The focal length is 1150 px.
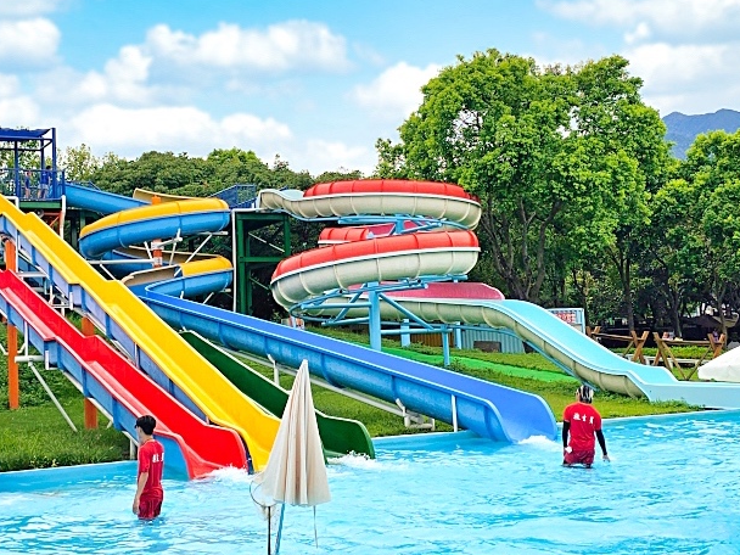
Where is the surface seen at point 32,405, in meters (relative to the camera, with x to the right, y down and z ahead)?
(-6.64, 2.53, 22.13)

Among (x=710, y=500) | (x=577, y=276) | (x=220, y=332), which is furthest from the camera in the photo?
(x=577, y=276)

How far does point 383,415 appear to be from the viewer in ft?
70.5

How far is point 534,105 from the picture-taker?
35.1 m

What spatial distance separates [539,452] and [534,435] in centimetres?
129

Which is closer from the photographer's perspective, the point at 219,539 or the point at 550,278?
the point at 219,539

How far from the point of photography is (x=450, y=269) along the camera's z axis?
26275 millimetres

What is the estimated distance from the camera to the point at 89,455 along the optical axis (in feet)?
54.2

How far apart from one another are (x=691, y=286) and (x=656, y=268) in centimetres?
158

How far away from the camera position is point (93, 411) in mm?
19291

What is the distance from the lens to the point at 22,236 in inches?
922

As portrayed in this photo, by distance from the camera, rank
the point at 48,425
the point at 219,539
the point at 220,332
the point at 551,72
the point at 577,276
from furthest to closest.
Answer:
the point at 577,276 → the point at 551,72 → the point at 220,332 → the point at 48,425 → the point at 219,539

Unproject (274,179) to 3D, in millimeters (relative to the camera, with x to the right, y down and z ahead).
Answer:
(-3769, -3856, 45293)

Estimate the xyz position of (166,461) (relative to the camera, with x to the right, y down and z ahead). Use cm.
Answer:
(-287, 260, 1602)

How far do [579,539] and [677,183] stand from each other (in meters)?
31.3

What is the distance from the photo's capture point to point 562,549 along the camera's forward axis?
11.1 meters

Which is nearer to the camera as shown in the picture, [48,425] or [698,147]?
[48,425]

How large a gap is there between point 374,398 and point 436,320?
8.32m

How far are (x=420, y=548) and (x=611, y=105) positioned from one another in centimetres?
2995

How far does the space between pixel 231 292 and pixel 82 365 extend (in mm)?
22477

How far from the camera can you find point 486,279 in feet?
138

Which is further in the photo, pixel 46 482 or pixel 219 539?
pixel 46 482

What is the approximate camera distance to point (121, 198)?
33.5 meters
